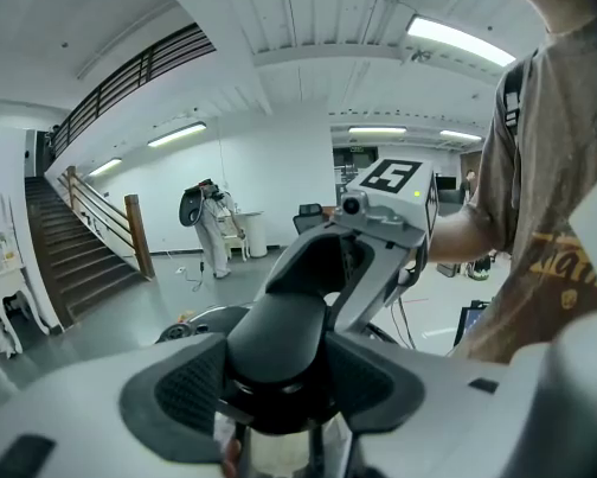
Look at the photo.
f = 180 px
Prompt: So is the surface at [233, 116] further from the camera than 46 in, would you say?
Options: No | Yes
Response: Yes

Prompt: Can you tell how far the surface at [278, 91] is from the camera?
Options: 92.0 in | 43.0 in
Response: 92.0 in

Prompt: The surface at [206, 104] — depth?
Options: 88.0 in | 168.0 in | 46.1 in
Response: 88.0 in

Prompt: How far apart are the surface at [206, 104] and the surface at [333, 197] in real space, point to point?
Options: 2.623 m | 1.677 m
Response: 2.623 m

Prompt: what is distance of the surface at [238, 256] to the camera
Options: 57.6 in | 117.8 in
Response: 117.8 in

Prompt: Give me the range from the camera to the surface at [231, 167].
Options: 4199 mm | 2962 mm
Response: 2962 mm

